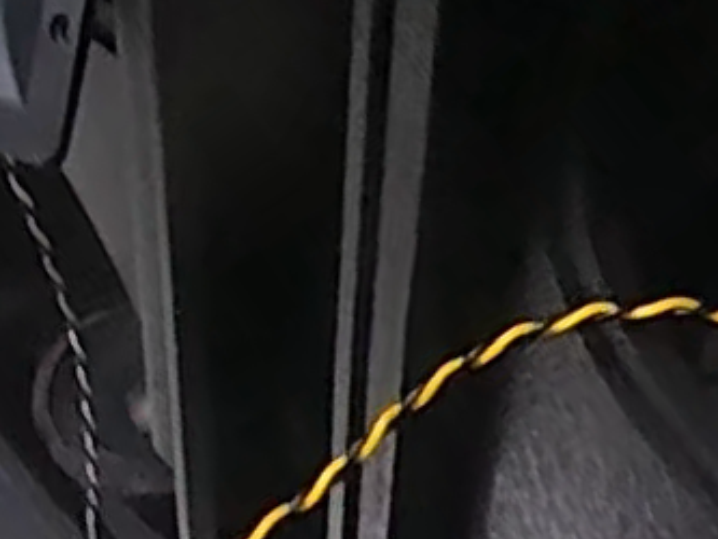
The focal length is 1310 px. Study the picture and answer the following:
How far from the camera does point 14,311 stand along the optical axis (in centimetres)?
85.2

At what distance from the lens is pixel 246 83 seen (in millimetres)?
440

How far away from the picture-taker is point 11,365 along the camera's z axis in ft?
2.822

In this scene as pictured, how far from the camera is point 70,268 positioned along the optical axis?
2.655 ft

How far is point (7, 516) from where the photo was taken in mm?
835

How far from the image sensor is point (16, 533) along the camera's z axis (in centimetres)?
82.8

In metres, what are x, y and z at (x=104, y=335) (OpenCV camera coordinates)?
(-0.166, 0.043, 0.851)

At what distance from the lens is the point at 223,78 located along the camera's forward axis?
1.418ft

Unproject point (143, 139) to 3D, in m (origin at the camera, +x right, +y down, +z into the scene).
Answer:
(-0.066, -0.040, 0.399)

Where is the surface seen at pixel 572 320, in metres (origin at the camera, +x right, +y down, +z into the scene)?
(0.048, 0.011, 0.298)

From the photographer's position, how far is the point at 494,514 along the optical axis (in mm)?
396

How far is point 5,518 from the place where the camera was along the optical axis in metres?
0.836
